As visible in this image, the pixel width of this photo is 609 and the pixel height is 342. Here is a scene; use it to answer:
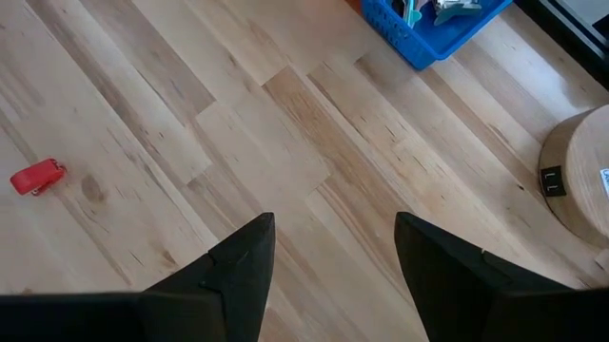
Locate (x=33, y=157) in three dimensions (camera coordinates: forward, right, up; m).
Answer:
(0.310, -0.281, 0.014)

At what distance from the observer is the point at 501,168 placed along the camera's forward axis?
1.025ft

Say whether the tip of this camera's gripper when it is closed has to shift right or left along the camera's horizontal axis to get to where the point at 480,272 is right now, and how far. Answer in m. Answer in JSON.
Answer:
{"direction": "right", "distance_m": 0.025}

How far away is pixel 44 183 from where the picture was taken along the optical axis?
0.963ft

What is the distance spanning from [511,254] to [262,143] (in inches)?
10.62

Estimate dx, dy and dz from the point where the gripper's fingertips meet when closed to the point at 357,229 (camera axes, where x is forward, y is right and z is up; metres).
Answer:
(0.194, 0.036, -0.039)

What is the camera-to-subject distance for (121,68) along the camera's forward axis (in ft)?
1.066

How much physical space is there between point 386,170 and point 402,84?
0.094m

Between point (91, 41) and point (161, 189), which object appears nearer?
point (161, 189)

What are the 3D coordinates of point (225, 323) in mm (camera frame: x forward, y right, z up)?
(62, -17, -31)

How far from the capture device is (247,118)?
0.318 m

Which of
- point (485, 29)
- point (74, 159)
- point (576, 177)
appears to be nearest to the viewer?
point (576, 177)

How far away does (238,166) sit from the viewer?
0.311m

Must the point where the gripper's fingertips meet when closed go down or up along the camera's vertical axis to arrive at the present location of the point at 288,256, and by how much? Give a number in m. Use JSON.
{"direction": "down", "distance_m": 0.065}

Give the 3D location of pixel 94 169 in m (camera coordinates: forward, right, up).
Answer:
(0.309, -0.218, 0.002)

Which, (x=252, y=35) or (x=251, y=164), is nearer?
(x=251, y=164)

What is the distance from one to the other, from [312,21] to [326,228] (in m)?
0.222

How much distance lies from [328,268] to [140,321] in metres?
0.275

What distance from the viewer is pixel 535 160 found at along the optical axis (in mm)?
314

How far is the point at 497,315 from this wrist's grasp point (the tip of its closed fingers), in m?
0.058

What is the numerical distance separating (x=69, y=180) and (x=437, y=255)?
1.173 ft

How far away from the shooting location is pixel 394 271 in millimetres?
297

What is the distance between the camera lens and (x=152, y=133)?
31.5cm

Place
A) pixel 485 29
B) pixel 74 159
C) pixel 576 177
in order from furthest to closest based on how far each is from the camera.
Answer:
pixel 485 29 > pixel 74 159 > pixel 576 177

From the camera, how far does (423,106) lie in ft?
1.054

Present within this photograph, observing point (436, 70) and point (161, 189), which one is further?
point (436, 70)

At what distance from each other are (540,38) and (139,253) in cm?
47.4
